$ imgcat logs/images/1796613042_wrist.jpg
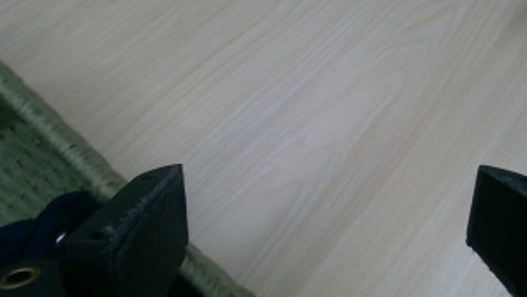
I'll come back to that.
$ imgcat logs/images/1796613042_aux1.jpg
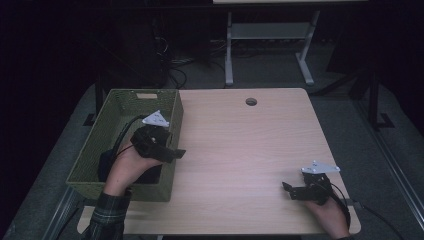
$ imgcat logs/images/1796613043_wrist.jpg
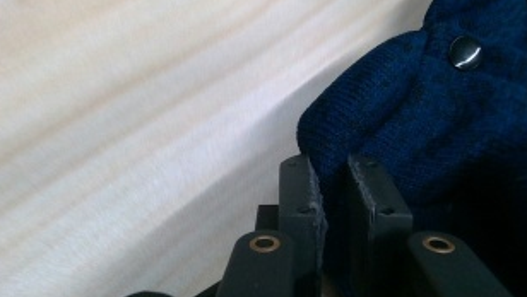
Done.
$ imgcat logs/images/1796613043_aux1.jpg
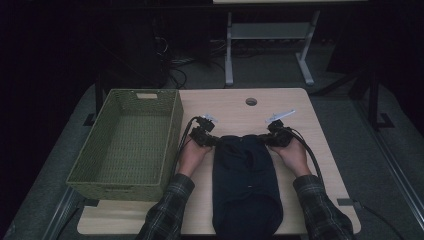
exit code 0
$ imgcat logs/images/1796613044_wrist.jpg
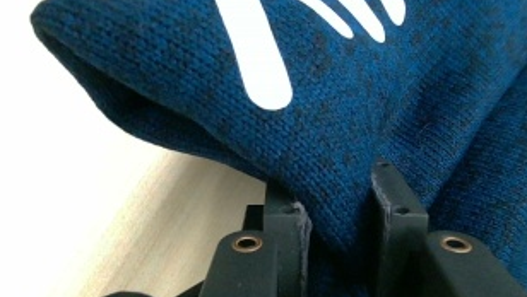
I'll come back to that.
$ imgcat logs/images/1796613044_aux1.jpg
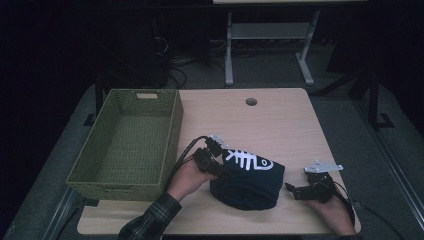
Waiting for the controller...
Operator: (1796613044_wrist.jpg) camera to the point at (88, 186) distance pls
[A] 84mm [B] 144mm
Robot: [B]
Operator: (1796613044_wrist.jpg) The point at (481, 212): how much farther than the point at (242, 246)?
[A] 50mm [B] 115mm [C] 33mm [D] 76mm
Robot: [C]
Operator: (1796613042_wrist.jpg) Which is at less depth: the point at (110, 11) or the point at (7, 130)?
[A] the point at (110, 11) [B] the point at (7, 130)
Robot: [B]
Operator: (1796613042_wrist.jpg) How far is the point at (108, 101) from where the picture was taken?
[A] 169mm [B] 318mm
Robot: [B]
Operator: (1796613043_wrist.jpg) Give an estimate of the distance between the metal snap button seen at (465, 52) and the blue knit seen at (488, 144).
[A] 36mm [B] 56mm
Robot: [A]
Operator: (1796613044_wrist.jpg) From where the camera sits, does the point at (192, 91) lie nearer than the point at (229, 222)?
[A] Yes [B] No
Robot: [A]
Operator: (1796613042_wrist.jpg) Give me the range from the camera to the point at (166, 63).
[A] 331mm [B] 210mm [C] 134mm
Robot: [A]
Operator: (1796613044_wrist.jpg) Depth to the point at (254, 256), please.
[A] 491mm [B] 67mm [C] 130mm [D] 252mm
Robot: [B]
